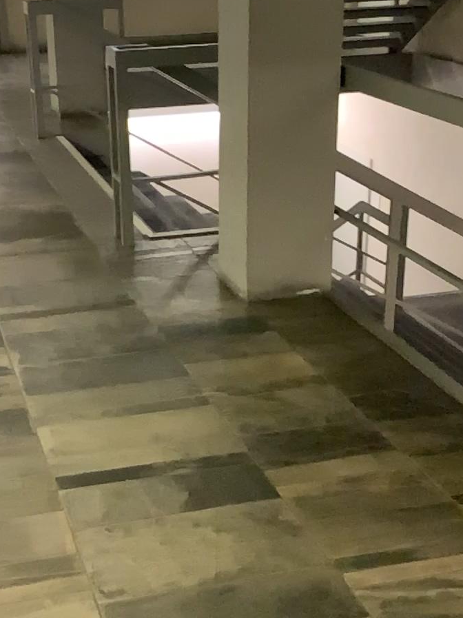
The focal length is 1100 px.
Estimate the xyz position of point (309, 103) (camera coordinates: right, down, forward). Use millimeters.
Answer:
(294, -789, 4339)

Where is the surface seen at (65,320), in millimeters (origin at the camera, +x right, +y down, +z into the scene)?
(-644, 44, 4258)

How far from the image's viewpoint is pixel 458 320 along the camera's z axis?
3.78 metres

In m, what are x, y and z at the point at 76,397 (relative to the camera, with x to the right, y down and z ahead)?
(-0.51, 0.29, 3.57)

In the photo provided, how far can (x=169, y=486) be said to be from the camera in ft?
9.88

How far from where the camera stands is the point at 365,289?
4.33 metres

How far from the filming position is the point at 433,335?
382 cm

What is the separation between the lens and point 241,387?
3.66m

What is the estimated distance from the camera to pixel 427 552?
8.86 ft

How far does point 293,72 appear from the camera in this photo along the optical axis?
168 inches

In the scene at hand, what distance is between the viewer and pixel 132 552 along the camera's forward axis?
2687mm

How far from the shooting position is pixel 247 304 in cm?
444
